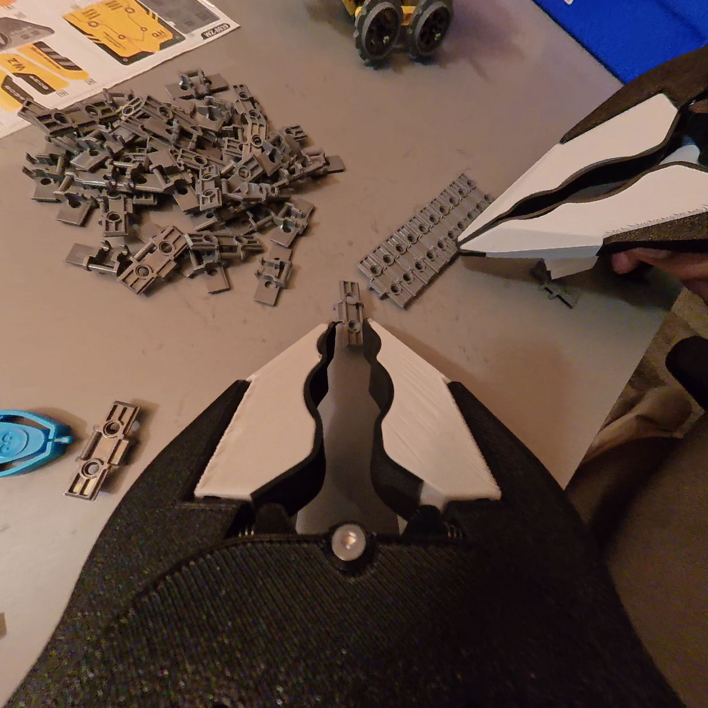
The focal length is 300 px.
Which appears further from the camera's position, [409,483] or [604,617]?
[409,483]

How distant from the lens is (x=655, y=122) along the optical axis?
0.441 feet

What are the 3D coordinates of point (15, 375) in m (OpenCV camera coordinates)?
(-0.147, 0.010, 0.129)

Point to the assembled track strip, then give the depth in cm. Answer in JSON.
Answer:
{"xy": [425, 245], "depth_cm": 19.1}

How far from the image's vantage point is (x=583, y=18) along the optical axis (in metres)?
0.309

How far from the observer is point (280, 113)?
20.7 cm

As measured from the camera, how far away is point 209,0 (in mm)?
226

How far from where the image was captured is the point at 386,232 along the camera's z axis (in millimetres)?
195

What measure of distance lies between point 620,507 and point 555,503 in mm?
186

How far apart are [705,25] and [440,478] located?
18.24 inches

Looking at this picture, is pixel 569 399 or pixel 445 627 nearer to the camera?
pixel 445 627

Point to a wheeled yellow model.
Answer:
(402, 30)

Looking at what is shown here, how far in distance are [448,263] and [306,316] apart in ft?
0.335

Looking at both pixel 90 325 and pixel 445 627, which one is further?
pixel 90 325

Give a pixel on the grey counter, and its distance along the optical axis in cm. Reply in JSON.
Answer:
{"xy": [402, 126], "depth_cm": 22.8}

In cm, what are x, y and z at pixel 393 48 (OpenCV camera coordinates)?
(3.4, -26.2, 25.5)

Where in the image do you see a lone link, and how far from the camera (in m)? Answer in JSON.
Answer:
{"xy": [103, 449], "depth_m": 0.122}

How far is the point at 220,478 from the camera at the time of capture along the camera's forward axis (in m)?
0.066

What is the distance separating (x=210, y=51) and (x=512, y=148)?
0.241 meters

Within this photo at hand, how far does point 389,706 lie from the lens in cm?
3.6

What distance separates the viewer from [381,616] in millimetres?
44
